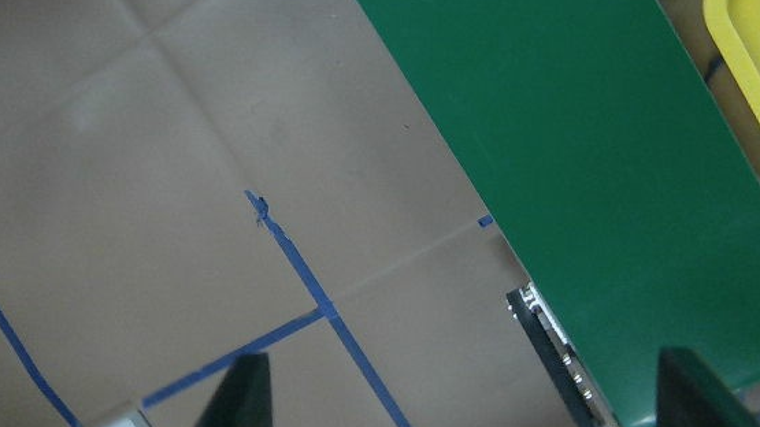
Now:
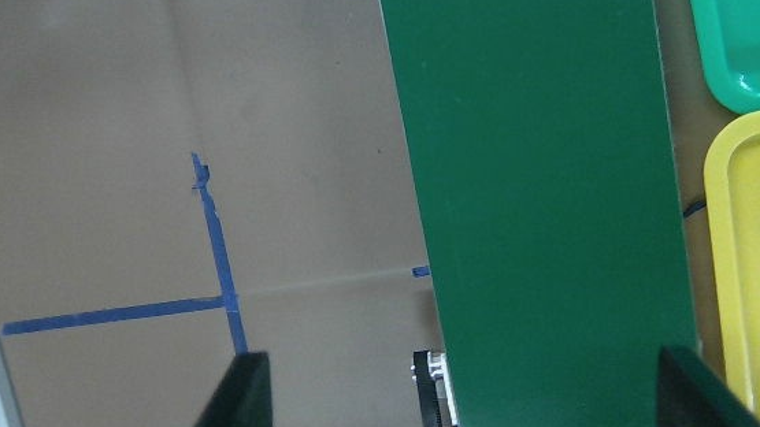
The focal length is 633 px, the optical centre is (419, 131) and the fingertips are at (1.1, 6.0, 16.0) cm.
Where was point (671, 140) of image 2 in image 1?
[664, 12]
